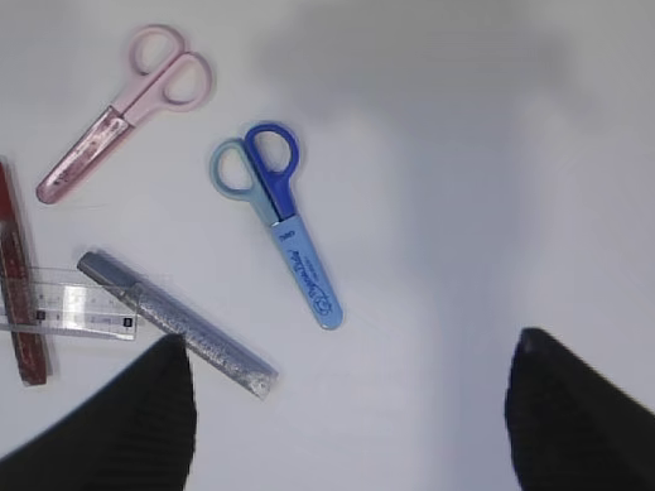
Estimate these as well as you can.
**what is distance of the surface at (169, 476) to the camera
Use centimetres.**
10.8 centimetres

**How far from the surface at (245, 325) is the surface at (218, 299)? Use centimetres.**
2.1 centimetres

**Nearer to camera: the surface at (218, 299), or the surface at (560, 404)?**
The surface at (560, 404)

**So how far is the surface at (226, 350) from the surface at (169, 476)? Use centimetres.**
25.4 centimetres

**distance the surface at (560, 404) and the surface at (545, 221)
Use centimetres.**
26.8 centimetres

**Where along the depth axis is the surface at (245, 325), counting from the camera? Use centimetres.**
36.5 centimetres

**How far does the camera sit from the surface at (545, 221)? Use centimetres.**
34.4 centimetres

